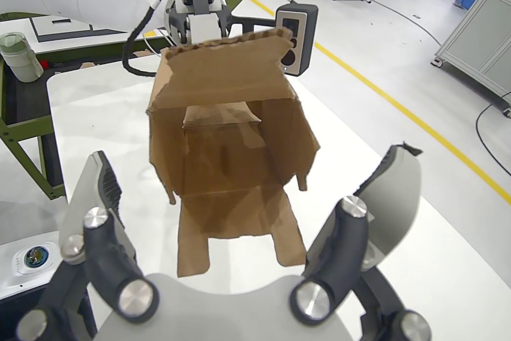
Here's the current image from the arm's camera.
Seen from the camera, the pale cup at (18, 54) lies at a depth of 26 in.
